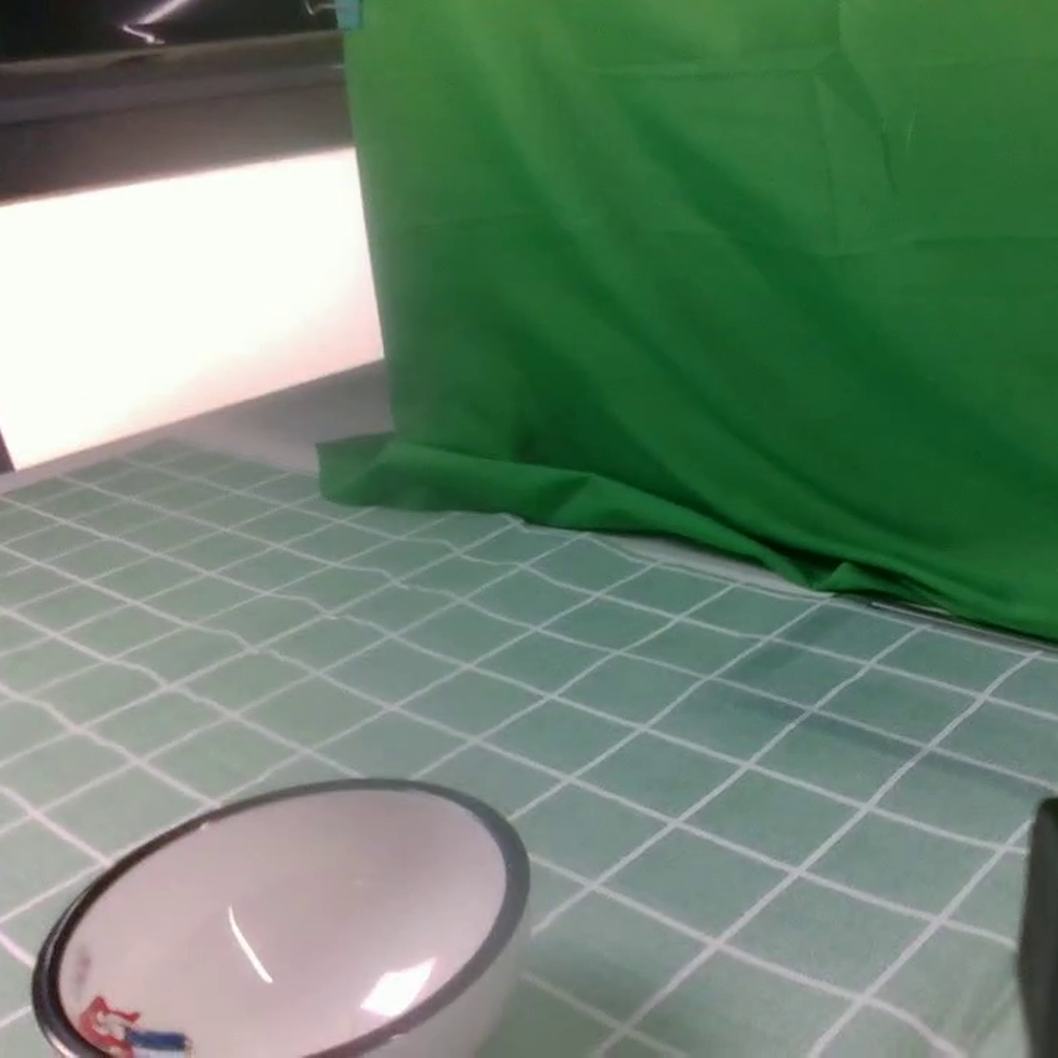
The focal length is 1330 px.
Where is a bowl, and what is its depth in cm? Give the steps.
Location: (300, 930)
Opposite edges: (60, 919), (525, 919)
Span in the image = 525 - 60 = 465 px
Physical span ≈ 11.3 cm
Distance = focal length · physical span / span in the image = 1330 · 11.3 / 465 = 32.3 cm
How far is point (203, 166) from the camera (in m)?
1.861
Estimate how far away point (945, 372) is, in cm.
52.8
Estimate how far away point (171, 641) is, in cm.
57.6
